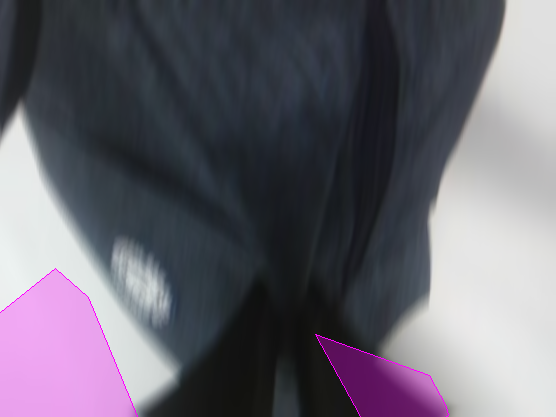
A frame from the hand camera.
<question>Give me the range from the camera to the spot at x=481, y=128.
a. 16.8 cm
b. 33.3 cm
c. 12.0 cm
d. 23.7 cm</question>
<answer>d</answer>
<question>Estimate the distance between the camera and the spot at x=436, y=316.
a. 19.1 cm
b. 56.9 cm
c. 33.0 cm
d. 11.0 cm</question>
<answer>a</answer>
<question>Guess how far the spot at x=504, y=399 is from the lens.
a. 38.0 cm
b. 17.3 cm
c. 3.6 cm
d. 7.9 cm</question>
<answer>b</answer>
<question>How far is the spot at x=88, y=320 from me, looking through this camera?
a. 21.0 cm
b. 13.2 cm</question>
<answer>a</answer>
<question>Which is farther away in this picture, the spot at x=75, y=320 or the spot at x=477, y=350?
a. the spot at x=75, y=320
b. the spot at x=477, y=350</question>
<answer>a</answer>
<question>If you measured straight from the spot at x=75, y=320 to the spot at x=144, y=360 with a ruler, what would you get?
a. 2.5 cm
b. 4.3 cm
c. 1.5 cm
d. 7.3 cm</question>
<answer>b</answer>
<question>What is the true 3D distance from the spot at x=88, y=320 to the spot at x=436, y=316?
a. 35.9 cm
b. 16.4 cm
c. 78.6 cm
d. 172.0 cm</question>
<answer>b</answer>
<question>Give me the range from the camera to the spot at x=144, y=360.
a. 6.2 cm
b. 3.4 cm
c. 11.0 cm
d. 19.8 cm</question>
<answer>d</answer>
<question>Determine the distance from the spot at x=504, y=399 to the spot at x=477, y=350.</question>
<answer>2.0 cm</answer>
